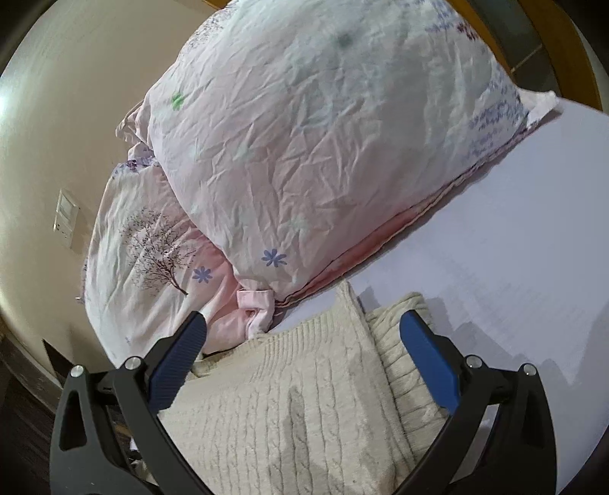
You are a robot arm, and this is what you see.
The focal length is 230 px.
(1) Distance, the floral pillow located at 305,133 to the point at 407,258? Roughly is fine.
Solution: 0.13 m
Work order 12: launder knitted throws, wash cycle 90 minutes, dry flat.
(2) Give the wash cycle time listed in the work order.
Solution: 90 minutes
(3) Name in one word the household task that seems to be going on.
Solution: Folding
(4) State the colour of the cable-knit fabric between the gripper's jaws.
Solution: Cream or beige
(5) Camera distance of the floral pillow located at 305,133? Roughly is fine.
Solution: 0.16 m
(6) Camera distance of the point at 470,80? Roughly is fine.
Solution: 0.12 m
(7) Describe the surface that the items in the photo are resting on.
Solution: The items are resting on a flat, pale white surface that looks like a bed sheet.
